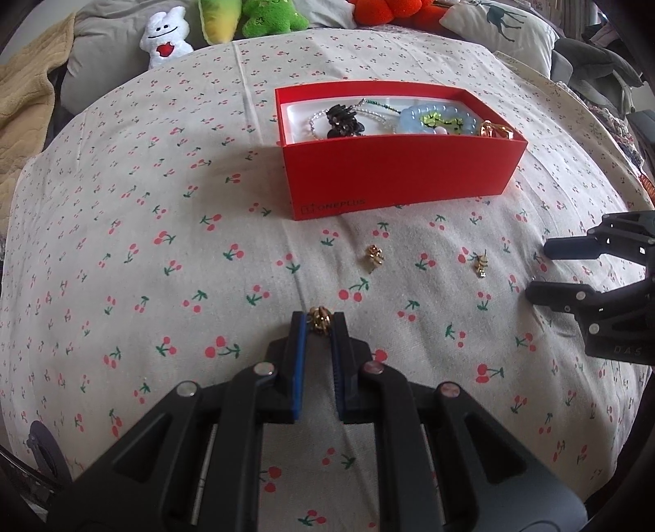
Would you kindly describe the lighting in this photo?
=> The scene is lit by soft, fairly even light without harsh shadows.
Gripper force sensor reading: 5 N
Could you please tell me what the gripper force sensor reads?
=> 5 N
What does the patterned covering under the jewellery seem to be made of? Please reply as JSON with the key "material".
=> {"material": "fabric"}
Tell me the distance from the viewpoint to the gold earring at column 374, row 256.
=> 0.142 m
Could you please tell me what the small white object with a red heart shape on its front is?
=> It is a white plush toy.
